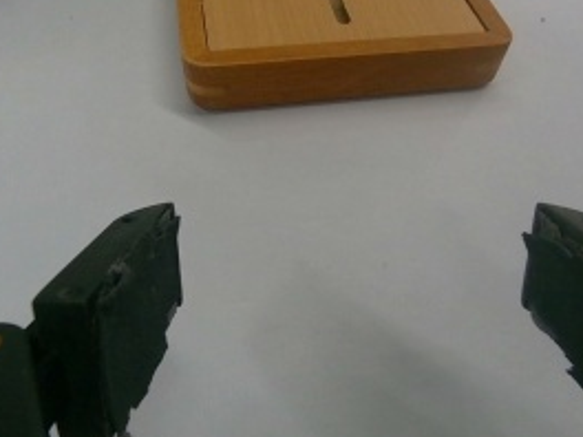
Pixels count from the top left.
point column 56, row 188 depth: 16 centimeters.
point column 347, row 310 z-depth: 14 centimeters.
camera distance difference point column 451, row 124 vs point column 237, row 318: 4 centimeters.
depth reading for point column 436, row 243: 15 centimeters.
